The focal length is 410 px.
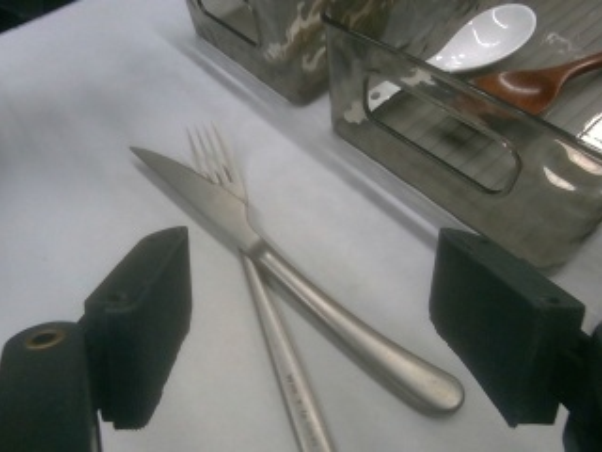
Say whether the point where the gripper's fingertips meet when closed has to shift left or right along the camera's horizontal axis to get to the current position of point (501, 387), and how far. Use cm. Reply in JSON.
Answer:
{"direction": "right", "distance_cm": 3.6}

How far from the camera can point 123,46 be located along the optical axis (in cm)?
35.3

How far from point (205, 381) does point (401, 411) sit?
0.085 meters

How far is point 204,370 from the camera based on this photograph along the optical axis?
0.610 feet

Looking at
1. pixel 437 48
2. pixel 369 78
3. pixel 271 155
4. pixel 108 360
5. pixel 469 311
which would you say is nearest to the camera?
pixel 108 360

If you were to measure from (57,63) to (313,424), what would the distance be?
0.365 meters

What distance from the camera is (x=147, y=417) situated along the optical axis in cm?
7.1

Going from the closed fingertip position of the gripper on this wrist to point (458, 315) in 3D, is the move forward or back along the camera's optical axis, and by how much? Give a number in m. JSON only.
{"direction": "back", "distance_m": 0.022}

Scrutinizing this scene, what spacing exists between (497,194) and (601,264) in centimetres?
6.3

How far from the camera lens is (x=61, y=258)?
229 mm

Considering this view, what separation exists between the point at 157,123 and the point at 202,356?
0.581 feet

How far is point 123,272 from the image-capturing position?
75 millimetres

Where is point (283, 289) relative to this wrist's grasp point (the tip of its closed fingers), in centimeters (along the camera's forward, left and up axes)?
(8.9, 1.0, -2.4)

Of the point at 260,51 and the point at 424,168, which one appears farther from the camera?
the point at 260,51

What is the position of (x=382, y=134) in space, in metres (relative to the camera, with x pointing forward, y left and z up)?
(0.223, -0.044, 0.049)

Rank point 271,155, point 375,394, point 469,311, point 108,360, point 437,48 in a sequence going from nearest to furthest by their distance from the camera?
point 108,360, point 469,311, point 375,394, point 271,155, point 437,48

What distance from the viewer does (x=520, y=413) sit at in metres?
0.074

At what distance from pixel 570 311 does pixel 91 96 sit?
13.59 inches

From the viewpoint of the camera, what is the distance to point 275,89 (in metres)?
0.289

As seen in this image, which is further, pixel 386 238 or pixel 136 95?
pixel 136 95

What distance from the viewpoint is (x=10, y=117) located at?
0.311 m

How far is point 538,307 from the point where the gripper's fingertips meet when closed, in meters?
0.058

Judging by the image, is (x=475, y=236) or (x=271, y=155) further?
(x=271, y=155)

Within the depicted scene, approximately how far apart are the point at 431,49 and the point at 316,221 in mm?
160

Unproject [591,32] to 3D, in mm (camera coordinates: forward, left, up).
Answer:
(290, -197, 131)

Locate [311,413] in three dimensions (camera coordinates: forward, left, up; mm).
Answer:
(169, -4, -78)

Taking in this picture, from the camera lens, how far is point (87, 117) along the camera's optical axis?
300 mm
